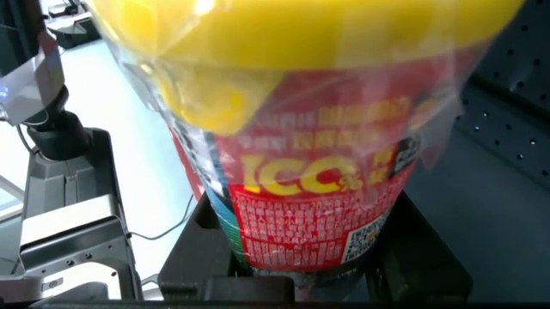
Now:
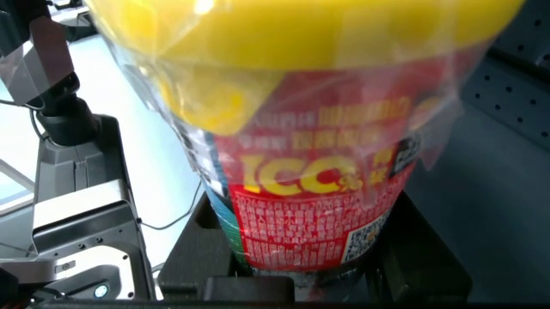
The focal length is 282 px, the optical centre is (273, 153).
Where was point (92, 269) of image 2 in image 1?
[79, 286]
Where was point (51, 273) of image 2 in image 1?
[37, 291]
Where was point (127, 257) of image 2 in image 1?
[116, 274]
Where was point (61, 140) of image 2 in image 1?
[52, 154]
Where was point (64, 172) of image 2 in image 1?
[53, 187]
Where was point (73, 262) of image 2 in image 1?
[61, 279]
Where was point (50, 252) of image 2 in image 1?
[37, 269]
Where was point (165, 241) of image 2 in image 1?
[157, 252]
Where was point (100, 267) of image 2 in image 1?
[88, 284]
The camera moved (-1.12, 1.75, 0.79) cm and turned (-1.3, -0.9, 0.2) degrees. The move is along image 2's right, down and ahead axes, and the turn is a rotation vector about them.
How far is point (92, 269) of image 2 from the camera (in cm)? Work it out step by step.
In image 1: (79, 286)
Lens distortion: small
Corrected for the turn = (79, 286) rotated by (1.3, 0.9, -0.2) degrees = (88, 278)
Disparity in y = 278 − 269 = 9 px, too small to triangulate
Estimated depth ≈ 41.3 cm
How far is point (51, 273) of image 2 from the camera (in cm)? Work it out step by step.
In image 1: (37, 291)
Lens distortion: small
Corrected for the turn = (37, 291) rotated by (1.3, 0.9, -0.2) degrees = (47, 282)
Disparity in y = 282 − 273 = 9 px, too small to triangulate
Estimated depth ≈ 39.9 cm
